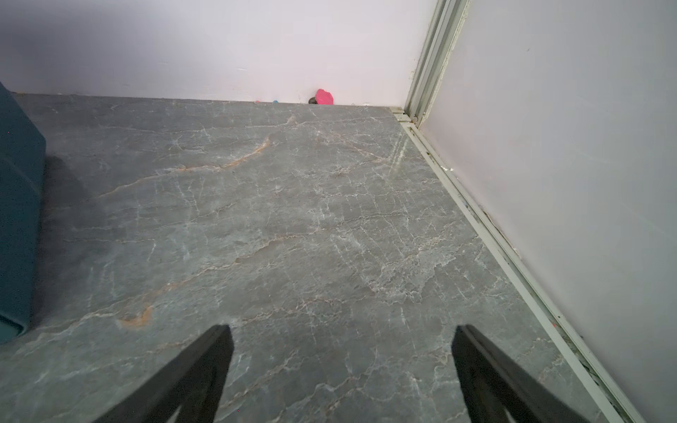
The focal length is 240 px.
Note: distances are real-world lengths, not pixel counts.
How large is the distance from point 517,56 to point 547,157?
5.16 inches

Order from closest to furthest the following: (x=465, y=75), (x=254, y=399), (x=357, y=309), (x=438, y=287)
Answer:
(x=254, y=399) → (x=357, y=309) → (x=438, y=287) → (x=465, y=75)

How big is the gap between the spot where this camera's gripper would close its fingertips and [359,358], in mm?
87

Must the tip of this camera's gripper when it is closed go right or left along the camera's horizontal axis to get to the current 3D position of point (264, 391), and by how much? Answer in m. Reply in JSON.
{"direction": "left", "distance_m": 0.047}

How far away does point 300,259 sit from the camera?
0.685 feet

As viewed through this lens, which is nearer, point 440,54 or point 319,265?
point 319,265

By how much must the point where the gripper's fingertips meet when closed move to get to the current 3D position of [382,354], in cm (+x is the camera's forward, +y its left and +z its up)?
(7.5, -3.0, -4.9)

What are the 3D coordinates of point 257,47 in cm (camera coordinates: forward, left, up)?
(34.5, 12.0, 21.5)

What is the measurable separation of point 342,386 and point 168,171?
25.5cm

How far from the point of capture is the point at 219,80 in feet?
1.20

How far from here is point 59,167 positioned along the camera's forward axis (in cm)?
23.5

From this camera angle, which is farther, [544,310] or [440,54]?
[440,54]

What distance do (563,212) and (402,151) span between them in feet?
0.65

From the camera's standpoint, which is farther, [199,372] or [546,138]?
[546,138]

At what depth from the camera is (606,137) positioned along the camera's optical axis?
0.23 m

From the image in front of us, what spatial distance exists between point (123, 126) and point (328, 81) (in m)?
0.29

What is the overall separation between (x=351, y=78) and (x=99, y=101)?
36.1 centimetres

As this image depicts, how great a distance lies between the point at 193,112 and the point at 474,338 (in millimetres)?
396

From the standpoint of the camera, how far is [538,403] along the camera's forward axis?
2.47 inches

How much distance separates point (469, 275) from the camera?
0.739 ft

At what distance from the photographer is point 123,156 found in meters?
0.26

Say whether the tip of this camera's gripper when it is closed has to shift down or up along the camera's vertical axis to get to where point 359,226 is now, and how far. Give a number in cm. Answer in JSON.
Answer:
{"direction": "up", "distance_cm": 3.1}

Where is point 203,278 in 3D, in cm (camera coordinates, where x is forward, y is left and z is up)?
(18.5, 10.6, -5.3)

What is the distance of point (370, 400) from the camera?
0.499ft

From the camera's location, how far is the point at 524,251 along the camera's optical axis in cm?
28.8

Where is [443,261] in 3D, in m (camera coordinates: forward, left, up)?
(0.231, -0.101, -0.051)

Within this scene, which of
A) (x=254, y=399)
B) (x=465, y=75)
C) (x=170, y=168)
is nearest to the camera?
(x=254, y=399)
